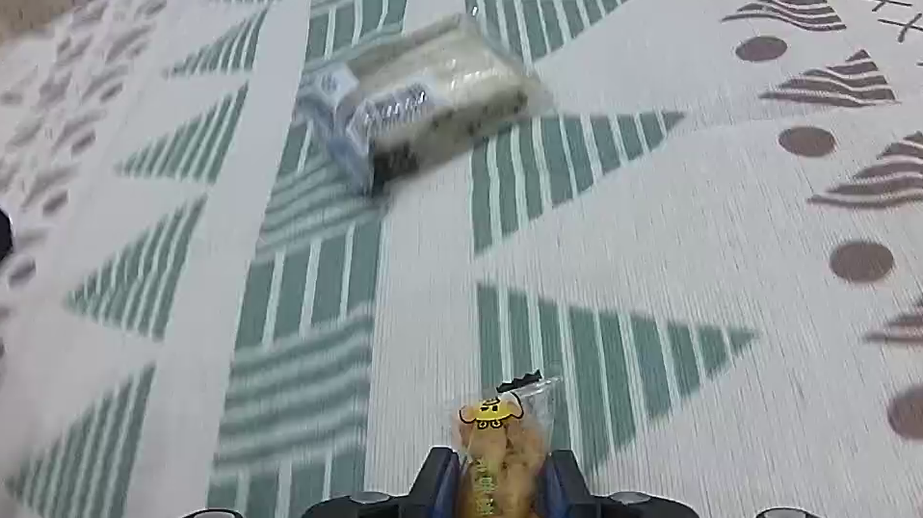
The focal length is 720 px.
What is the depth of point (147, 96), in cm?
35.3
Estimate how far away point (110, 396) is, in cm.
22.1
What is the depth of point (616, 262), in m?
0.195
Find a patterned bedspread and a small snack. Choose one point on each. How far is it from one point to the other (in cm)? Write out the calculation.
Patterned bedspread: at (876, 218), depth ~ 17.8 cm
Small snack: at (415, 100), depth ~ 23.0 cm
Offset in the image plane ~ 13.8 cm
Depth offset = 23.0 - 17.8 = 5.2 cm
Distance = sqrt(offset in the image plane**2 + depth offset**2) = sqrt(13.8**2 + 5.2**2) = 14.7 cm
